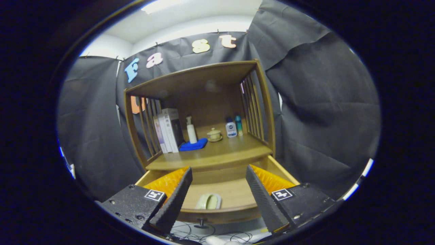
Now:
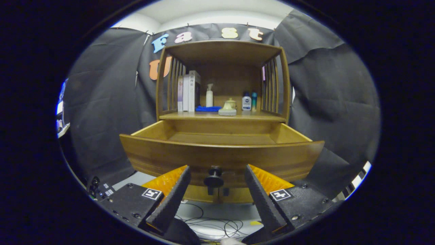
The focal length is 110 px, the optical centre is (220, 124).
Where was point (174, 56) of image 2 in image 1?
[143, 96]
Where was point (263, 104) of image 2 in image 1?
[248, 126]
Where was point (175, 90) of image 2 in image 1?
[154, 133]
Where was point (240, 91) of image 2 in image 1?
[222, 116]
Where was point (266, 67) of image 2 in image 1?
[244, 86]
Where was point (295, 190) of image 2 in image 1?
on the gripper
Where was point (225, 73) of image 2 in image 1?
[201, 100]
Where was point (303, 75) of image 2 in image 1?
[287, 79]
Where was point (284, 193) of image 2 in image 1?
on the gripper
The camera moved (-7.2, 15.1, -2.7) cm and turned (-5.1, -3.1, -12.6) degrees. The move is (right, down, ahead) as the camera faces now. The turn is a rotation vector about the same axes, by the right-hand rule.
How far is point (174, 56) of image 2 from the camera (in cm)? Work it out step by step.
Match in image 1: (143, 96)
Lens distortion: too large to triangulate
Depth by eye: about 45.9 cm
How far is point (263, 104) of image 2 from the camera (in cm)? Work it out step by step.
Match in image 1: (248, 126)
Lens distortion: too large to triangulate
Depth by eye: about 67.8 cm
